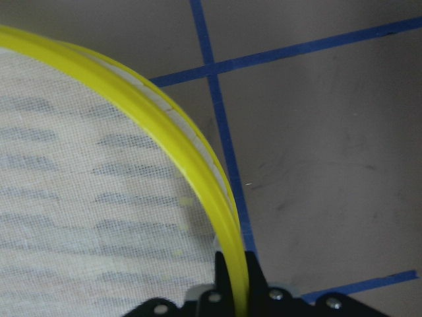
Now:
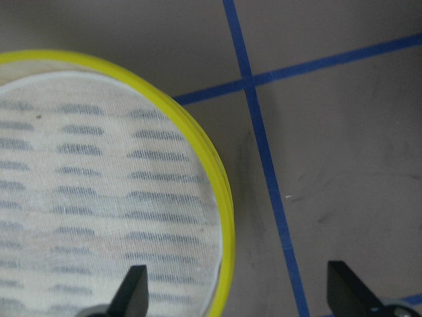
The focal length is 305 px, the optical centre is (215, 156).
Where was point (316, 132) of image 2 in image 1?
[276, 121]
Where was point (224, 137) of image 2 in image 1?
hidden
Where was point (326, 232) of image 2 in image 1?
[284, 219]
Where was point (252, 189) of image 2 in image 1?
hidden
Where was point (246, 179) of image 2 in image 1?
hidden
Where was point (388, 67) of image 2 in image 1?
[347, 58]
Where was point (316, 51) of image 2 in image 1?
[278, 41]
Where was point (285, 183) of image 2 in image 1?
[246, 172]
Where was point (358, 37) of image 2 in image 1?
[319, 28]
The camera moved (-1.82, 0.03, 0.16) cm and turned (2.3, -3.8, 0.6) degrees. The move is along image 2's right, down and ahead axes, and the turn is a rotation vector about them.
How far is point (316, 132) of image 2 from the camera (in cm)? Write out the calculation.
Same point in image 1: (276, 121)
Lens distortion: small
Corrected for the turn = (276, 121) rotated by (-2.3, 3.8, -0.6) degrees = (297, 132)
Parallax in x = 297 − 316 = -19 px
Pixels from centre = 297 − 215 = 82 px
Depth = (focal length × move right − pixels from centre × move ahead) / parallax = (305 × (-1.82) − 82 × 0.16) / (-19) = (-555.1 − 13.12) / (-19) = -568.22 / (-19) = 29.9 cm
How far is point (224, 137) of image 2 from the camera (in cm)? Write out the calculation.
Same point in image 1: hidden, so can't triangulate
Depth ≈ 30.6 cm
